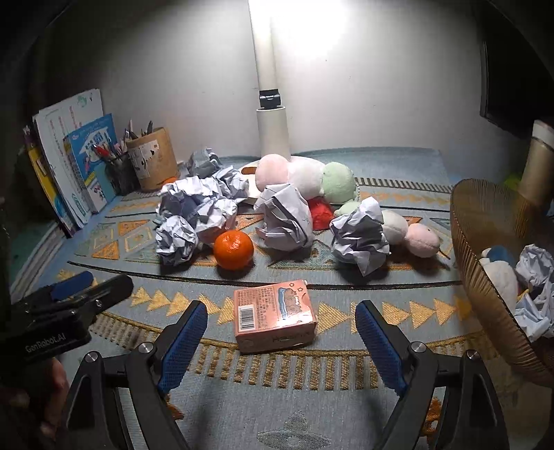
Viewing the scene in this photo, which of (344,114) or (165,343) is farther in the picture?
(344,114)

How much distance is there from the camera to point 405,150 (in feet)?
1.114

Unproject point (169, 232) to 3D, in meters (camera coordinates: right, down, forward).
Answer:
(-0.109, -0.013, 0.192)

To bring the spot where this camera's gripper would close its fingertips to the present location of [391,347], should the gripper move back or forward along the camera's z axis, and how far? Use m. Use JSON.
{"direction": "back", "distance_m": 0.058}

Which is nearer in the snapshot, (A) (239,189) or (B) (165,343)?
(B) (165,343)

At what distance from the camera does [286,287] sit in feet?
0.528

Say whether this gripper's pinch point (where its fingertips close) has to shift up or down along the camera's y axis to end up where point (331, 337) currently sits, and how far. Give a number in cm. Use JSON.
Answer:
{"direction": "down", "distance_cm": 3.2}

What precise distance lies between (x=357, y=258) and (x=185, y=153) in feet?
1.408

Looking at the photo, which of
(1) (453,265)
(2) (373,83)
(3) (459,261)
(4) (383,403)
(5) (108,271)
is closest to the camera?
(4) (383,403)

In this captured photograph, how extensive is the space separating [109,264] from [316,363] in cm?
28.7

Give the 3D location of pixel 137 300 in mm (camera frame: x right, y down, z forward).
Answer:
(-150, 58, 184)

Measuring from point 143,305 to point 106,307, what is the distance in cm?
7.3

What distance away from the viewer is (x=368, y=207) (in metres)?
0.156

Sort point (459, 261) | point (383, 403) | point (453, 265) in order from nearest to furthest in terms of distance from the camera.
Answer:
point (383, 403) → point (459, 261) → point (453, 265)

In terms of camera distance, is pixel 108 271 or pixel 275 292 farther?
pixel 108 271

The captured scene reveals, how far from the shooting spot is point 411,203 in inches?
10.40

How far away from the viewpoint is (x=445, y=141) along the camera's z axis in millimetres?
303

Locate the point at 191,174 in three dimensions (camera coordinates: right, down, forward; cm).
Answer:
(-16.9, -13.7, 37.0)

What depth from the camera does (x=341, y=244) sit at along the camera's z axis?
0.175 metres

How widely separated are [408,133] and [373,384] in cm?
41.9

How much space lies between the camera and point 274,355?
14.0 centimetres

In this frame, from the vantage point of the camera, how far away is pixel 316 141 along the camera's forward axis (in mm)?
370

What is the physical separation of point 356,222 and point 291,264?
0.251 ft

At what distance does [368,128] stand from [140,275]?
1.427ft

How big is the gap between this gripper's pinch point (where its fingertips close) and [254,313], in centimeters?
2.8

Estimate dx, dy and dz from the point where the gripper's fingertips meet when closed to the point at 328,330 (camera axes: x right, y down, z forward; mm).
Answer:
(36, 28, 21)

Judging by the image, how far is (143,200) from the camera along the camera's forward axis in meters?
0.360
